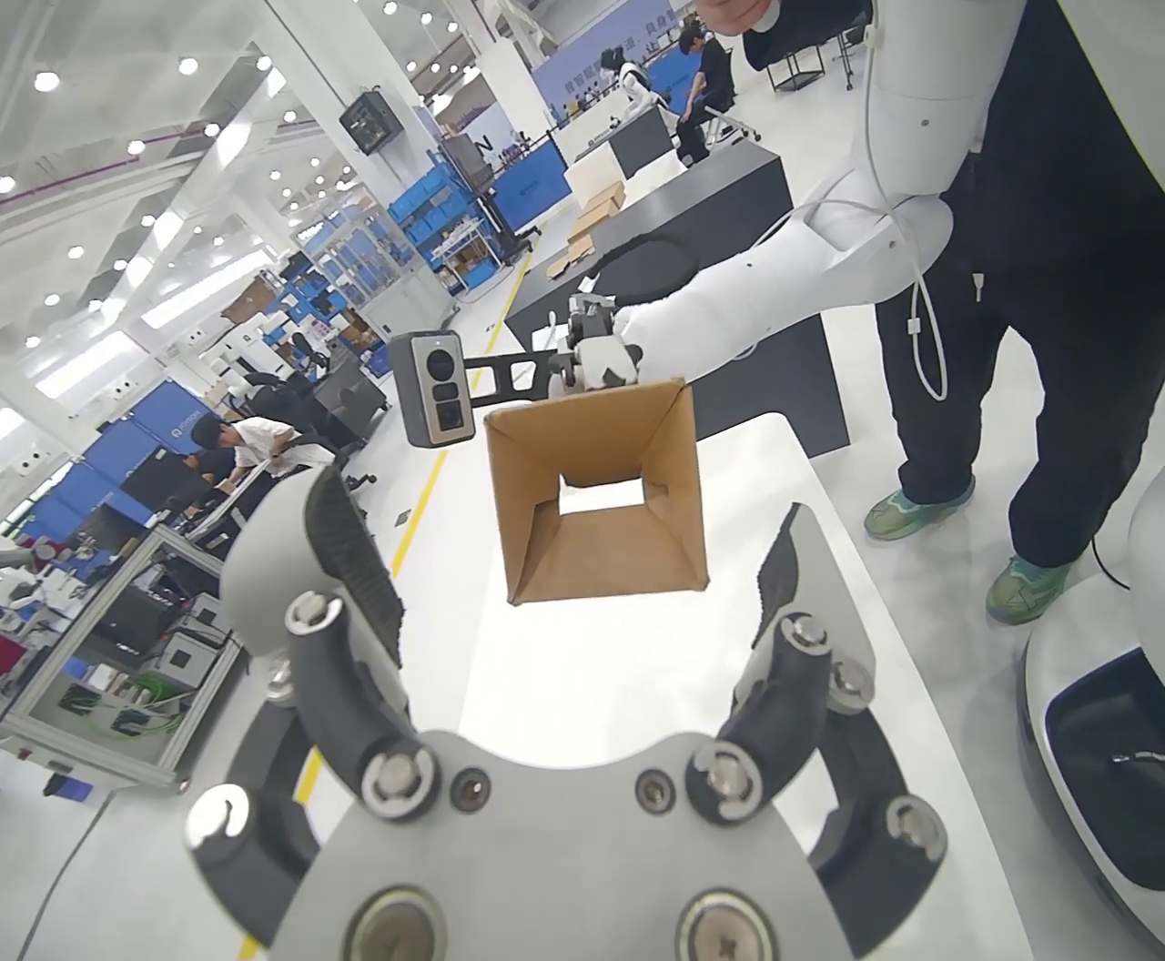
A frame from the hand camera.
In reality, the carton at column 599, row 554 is 8 centimeters wide.
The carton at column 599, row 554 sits 18 centimeters from the camera.
